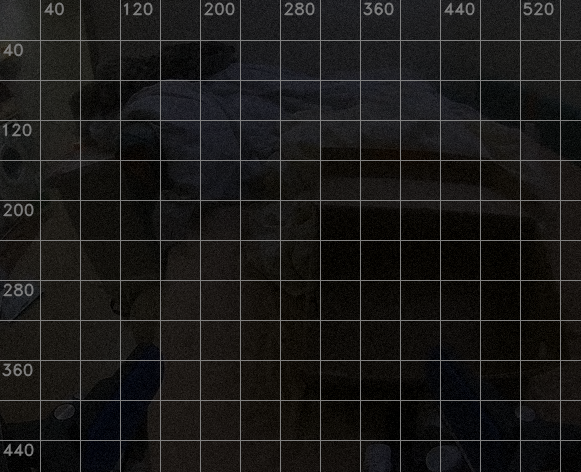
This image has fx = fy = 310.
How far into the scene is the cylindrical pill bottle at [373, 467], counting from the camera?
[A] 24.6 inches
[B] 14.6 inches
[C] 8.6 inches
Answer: C
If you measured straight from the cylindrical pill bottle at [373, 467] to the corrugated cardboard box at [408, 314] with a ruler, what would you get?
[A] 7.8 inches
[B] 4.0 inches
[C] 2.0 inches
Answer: A
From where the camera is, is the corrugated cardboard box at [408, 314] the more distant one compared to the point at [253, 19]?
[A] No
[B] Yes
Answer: A
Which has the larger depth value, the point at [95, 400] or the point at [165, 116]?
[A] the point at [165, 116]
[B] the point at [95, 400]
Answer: A
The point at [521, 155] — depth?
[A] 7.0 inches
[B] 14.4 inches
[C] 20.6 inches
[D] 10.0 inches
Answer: C
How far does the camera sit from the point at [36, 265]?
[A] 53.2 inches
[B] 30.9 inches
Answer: A
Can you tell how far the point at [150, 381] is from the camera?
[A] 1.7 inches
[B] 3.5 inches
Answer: B
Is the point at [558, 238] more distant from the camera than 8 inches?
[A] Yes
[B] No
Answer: A
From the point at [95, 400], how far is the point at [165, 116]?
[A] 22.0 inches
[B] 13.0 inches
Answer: A
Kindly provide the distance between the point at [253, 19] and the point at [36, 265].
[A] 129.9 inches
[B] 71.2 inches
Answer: B
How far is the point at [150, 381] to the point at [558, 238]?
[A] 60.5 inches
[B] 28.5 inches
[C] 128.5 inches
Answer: B
